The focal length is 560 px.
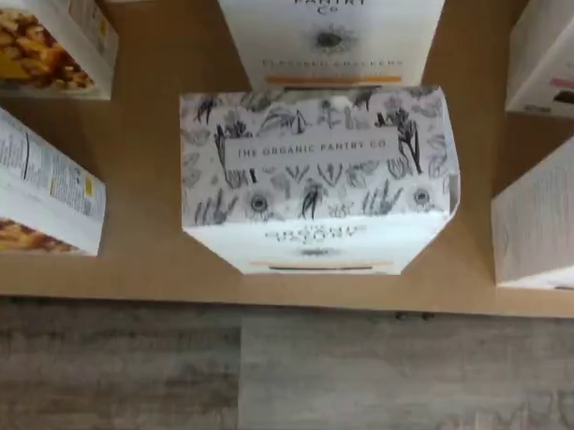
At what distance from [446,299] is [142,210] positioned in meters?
0.241

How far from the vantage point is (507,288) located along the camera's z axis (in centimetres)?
40.9

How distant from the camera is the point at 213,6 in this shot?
479mm

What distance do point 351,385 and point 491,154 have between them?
21.9cm

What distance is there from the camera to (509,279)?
376 mm

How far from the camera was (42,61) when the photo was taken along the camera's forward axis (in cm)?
39.9

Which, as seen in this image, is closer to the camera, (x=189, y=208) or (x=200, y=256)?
(x=189, y=208)

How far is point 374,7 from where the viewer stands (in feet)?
0.996

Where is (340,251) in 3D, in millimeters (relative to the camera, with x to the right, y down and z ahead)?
(30, 20, 310)

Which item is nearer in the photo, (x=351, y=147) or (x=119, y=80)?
(x=351, y=147)

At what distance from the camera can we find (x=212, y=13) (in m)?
0.477

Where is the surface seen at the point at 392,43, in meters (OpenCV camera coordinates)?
(0.063, -0.102, 0.338)

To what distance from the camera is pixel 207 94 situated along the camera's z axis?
10.33 inches

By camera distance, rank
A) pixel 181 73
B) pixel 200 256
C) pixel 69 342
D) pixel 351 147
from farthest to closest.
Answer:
pixel 69 342 > pixel 181 73 > pixel 200 256 > pixel 351 147

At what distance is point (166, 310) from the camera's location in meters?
0.499

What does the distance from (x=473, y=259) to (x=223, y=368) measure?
22.7 centimetres

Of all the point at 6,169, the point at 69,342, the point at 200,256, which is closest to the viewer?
the point at 6,169

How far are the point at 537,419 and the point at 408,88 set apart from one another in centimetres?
33.5

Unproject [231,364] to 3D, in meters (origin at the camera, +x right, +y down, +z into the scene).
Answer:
(-0.047, 0.128, 0.484)

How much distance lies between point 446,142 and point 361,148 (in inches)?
1.41

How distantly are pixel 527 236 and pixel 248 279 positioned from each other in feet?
0.649

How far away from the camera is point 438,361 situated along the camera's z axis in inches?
18.51

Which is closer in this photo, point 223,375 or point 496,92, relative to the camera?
point 496,92
